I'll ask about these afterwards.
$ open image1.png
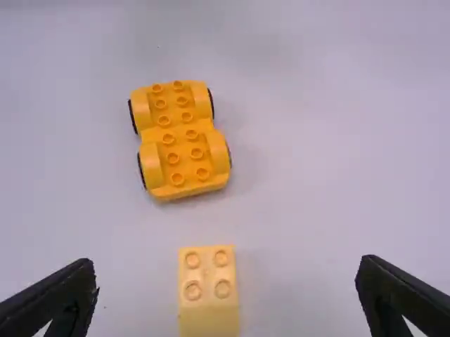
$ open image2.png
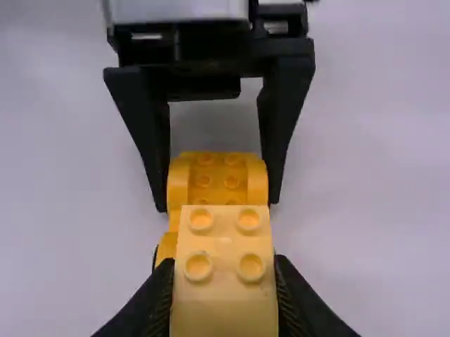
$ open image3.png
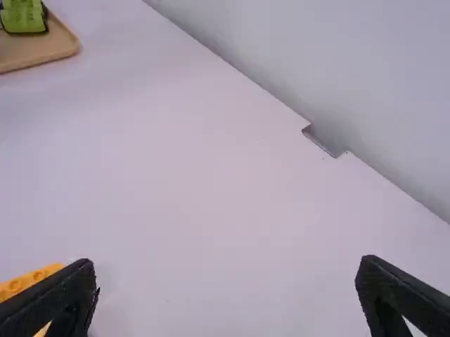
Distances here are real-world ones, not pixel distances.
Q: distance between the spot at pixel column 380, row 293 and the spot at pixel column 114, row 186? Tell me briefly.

Approximately 10.9 inches.

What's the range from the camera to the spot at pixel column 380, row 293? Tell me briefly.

About 3.2 inches.

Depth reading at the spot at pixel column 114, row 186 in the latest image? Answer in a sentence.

The camera is 11.8 inches from the spot at pixel column 114, row 186 in the latest image.

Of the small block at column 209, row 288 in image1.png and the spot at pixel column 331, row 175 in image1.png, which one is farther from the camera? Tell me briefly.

Farther: the spot at pixel column 331, row 175 in image1.png

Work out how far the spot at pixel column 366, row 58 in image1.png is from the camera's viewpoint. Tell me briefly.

Roughly 11.1 inches from the viewpoint.

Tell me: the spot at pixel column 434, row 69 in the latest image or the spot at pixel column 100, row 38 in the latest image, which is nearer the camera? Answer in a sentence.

That would be the spot at pixel column 434, row 69 in the latest image.

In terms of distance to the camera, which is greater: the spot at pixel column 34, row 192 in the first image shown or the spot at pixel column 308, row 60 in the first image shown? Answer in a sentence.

I think the spot at pixel column 308, row 60 in the first image shown.

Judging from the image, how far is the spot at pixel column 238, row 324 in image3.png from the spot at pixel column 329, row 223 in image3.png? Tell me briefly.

Around 5.9 inches, point to point.

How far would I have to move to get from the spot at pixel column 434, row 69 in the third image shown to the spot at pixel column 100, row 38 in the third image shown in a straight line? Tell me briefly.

Best guess: 19.7 inches.

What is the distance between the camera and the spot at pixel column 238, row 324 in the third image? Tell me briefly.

Approximately 9.2 inches.

